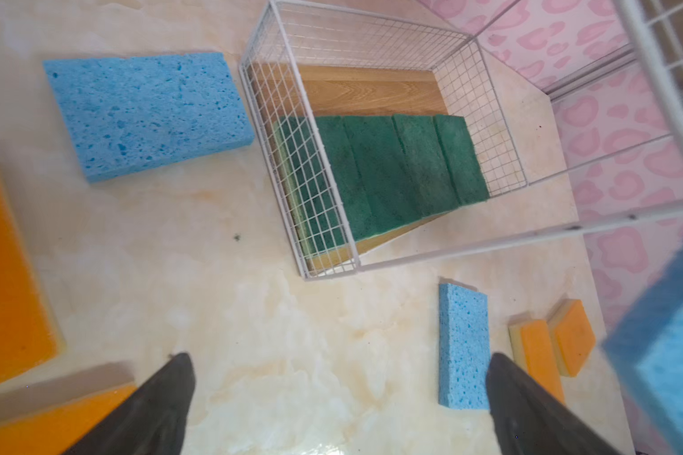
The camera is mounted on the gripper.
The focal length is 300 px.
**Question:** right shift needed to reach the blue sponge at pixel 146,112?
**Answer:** No

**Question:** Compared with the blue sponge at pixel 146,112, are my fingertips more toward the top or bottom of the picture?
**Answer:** Bottom

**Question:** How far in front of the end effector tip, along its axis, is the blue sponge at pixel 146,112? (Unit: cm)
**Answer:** About 16.0 centimeters

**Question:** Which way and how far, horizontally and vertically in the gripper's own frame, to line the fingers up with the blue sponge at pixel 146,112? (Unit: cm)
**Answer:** 13.5 centimeters left, then 4.3 centimeters up

